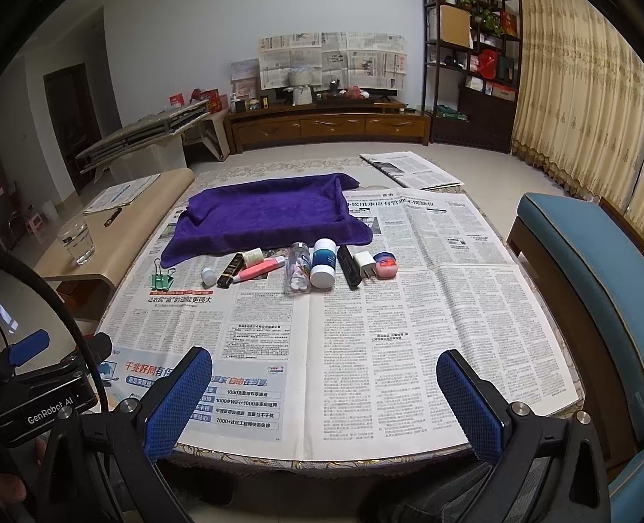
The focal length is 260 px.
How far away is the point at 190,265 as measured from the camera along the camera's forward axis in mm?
443

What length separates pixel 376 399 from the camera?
0.842 feet

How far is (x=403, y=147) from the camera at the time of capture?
2088 mm

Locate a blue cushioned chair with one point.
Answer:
(594,282)

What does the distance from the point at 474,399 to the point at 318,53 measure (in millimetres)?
2487

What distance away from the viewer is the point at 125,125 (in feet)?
7.095

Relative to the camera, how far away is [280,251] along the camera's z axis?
45.5cm

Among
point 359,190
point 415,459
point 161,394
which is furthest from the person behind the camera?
point 359,190

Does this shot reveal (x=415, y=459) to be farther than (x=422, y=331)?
No

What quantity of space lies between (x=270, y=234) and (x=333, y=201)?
0.595 feet

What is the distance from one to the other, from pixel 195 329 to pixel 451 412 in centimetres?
34.9

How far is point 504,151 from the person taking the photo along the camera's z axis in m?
2.189

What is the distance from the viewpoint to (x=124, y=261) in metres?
0.445

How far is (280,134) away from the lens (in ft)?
6.962

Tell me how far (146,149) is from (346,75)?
1.705 meters

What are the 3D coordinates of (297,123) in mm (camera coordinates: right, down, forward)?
(-216, -1195, 2068)

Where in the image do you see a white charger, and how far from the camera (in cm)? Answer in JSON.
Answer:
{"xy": [365, 264], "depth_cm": 38.4}

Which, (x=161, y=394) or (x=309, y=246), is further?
(x=309, y=246)

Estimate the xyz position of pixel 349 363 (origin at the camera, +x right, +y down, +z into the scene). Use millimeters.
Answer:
(32, 119, 294)
